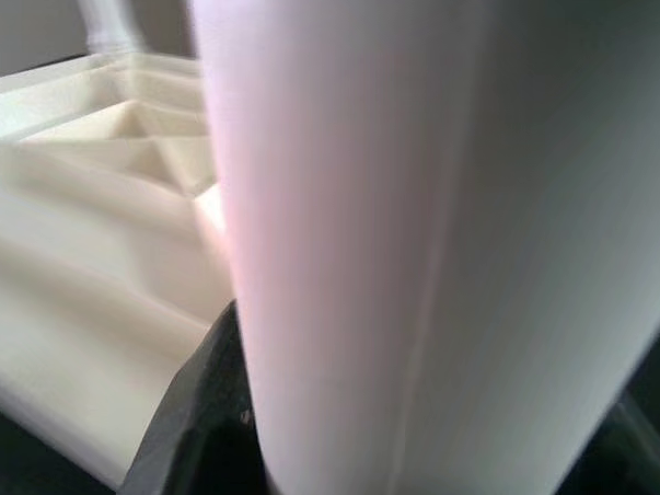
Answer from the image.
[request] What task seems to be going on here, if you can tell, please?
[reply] Unclear; a pale object blocks much of the view
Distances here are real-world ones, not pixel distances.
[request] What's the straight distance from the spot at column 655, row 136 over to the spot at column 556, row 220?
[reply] Somewhere around 1 cm.
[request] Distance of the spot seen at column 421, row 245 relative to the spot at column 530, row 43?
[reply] ~2 cm
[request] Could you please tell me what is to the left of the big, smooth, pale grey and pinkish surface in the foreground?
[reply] A cream-coloured object with ridges and recessed sections is to its left.
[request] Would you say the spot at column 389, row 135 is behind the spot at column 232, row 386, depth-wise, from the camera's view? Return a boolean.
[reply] False
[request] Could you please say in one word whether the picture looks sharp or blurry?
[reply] Blurry
